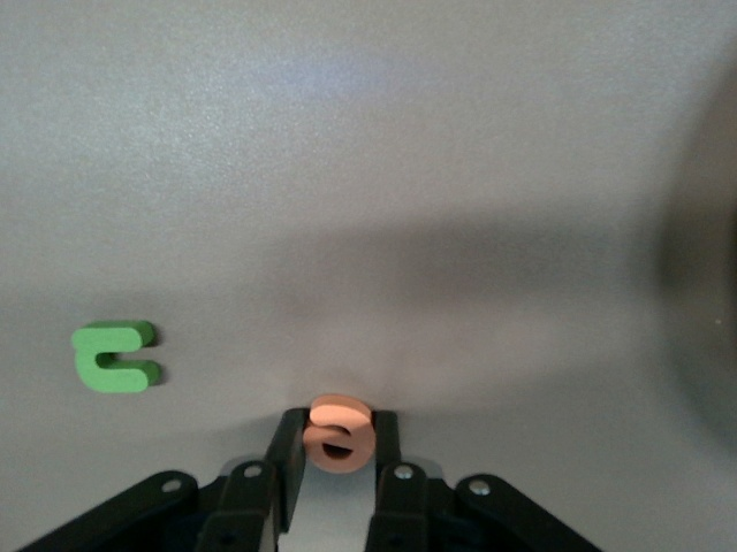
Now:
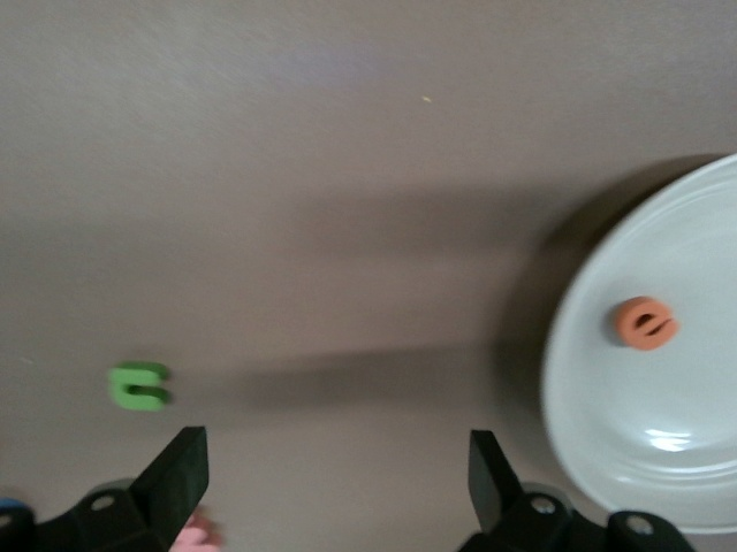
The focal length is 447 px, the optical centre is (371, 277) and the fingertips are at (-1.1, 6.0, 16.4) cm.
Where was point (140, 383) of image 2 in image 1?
[120, 349]
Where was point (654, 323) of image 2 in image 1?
out of view
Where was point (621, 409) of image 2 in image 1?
out of view
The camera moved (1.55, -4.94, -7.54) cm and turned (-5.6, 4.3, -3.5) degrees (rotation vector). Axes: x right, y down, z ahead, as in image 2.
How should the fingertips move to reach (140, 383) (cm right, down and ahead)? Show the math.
Match in image 1: (120, 349)
Lens distortion: small
Without the rotation = (120, 349) rotated by (5.6, -4.3, 3.5) degrees = (74, 290)
Disparity in y = 290 - 383 = -93 px
Pixels from centre = 290 - 277 = 13 px
Depth = (focal length * move down - pixels from centre * move ahead) / disparity = (447 * (-4.94) - 13 * (-7.54)) / (-93) = (-2208.18 - (-98.02)) / (-93) = -2110.16 / (-93) = 22.7 cm
Right of the camera = (x - centre x) * depth / focal length = (140 - 371) * 22.7 / 447 = -11.7 cm
Down from the camera = (y - centre y) * depth / focal length = (383 - 277) * 22.7 / 447 = 5.4 cm
From the fingertips = (right, down, depth) - fingertips = (-11.7, 5.4, 22.7) - (-1.1, 6.0, 16.4) = (-10.6, -0.6, 6.3) cm
If I closed now, would that point be between the fingertips? no
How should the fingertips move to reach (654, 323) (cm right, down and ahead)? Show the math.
Match in image 1: out of view, so can't triangulate
Depth ≈ 20.9 cm
Right of the camera ≈ 13.4 cm
Down from the camera ≈ 2.2 cm
From the fingertips = (right, down, depth) - fingertips = (13.4, 2.2, 20.9) - (-1.1, 6.0, 16.4) = (14.5, -3.8, 4.5) cm
If I closed now, would that point be between the fingertips? no
